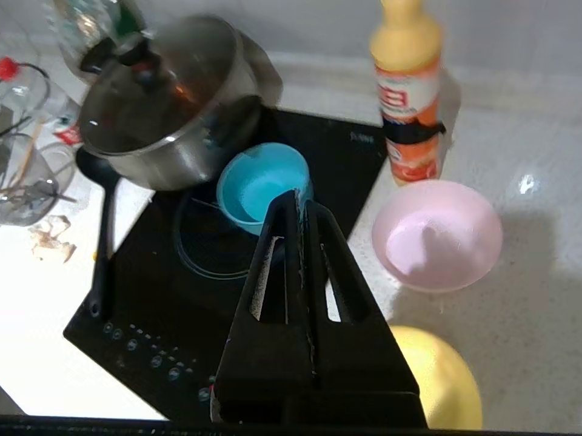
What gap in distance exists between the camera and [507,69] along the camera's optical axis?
0.492 m

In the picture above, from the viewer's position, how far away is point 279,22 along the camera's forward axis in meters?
0.572

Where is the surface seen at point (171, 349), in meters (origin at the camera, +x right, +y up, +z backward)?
(-0.141, -0.156, -0.455)

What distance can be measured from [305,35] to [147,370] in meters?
0.496

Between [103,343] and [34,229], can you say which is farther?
[34,229]

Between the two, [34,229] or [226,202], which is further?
[34,229]

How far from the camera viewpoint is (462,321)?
15.65 inches

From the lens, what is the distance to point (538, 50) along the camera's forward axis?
46.2 cm

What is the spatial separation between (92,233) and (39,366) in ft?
0.655

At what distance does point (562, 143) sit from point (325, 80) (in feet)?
1.015

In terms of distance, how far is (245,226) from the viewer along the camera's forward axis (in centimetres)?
46.7

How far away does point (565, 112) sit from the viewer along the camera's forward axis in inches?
18.65

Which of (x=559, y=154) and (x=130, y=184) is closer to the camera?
(x=559, y=154)

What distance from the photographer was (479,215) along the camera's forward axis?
0.438 meters

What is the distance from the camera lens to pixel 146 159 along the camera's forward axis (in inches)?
18.69

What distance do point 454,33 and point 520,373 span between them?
1.253 ft

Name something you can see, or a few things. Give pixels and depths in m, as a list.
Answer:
- orange bottle [409,91]: 0.348 m
- pink bowl [437,232]: 0.447 m
- lidded steel pot [167,102]: 0.534 m
- light blue bowl [260,184]: 0.521 m
- black ladle [102,235]: 0.564 m

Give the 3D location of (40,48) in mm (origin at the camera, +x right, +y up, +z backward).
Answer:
(-619, 419, -925)
